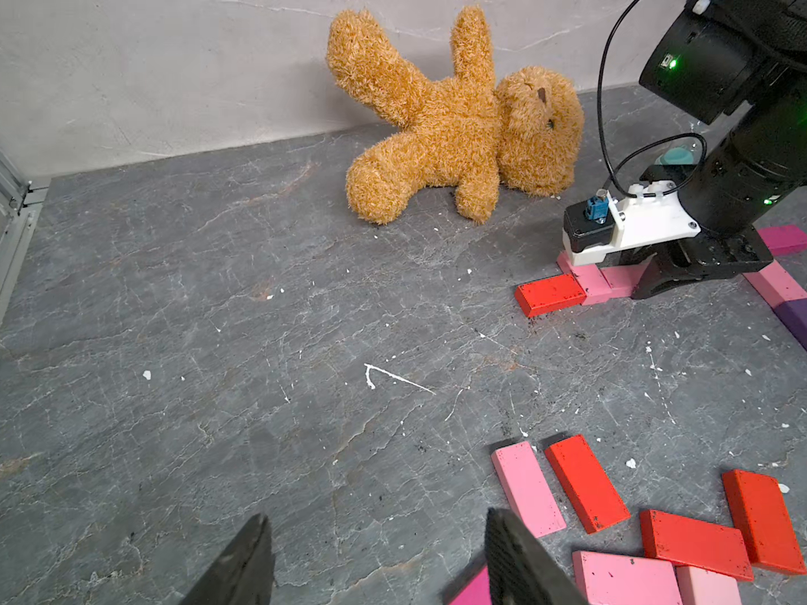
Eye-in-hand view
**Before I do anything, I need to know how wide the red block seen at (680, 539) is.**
2.9 centimetres.

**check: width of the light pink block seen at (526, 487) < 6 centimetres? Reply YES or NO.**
YES.

